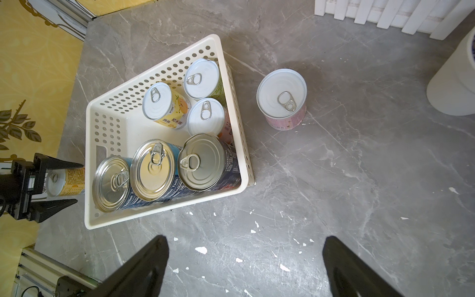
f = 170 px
Q: Where does the pink can near (281, 96) sit laterally compared with the fingertips?
A: right by 2.4 in
Q: Would the pink can near (281, 96) remain out ahead of the end effector after it moves 20 in forward? Yes or no?
A: no
Q: From the hand camera, give the pink can near (281, 96)'s vertical offset from the gripper centerline.
A: up by 1.6 in
